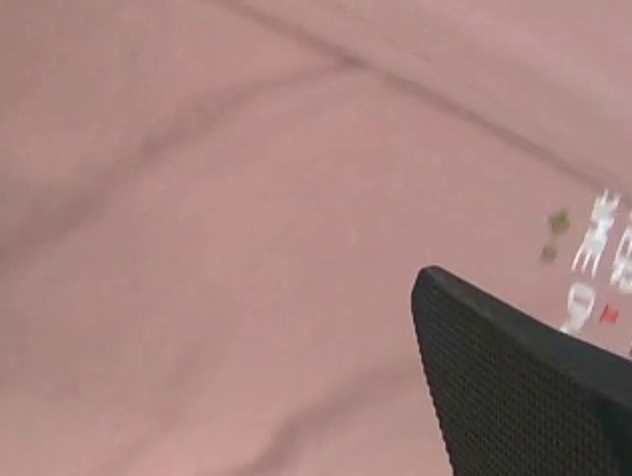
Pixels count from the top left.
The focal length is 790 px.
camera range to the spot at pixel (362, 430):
32.4 cm
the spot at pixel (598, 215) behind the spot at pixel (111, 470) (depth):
8.1 cm
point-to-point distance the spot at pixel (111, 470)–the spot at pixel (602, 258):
22.7 cm
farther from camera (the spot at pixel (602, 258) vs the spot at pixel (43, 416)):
The spot at pixel (602, 258)
